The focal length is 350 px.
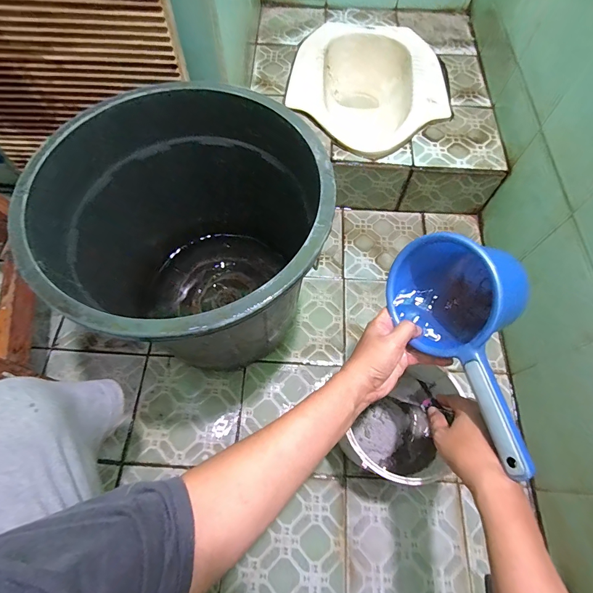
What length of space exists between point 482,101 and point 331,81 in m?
0.40

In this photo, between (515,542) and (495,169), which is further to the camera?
(495,169)

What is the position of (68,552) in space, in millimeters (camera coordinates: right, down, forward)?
(-150, 168, 228)

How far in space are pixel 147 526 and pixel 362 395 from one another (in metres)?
0.24

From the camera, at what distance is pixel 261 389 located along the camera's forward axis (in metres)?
0.69

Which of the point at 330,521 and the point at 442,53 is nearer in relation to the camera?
the point at 330,521

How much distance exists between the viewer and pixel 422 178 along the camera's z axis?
77.6 centimetres

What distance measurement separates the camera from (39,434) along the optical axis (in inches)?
12.47

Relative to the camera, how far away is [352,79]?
3.323 ft

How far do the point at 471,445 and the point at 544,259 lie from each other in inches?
16.89

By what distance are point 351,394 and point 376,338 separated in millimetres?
78

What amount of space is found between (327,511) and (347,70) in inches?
43.29

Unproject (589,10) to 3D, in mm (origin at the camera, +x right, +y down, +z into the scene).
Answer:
(469, -458, 556)

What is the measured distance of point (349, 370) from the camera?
410 mm

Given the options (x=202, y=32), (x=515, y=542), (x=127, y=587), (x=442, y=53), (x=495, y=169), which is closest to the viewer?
(x=127, y=587)

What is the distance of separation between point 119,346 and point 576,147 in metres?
0.90

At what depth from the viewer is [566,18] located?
60.9 cm

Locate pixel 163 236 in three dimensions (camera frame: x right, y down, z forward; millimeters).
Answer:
(-271, -123, 710)

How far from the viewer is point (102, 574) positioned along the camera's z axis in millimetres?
226

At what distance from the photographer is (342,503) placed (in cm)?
61.0

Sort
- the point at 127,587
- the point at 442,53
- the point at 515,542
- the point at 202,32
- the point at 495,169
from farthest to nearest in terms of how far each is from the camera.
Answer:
the point at 442,53 → the point at 495,169 → the point at 202,32 → the point at 515,542 → the point at 127,587

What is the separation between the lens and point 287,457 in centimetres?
35.2
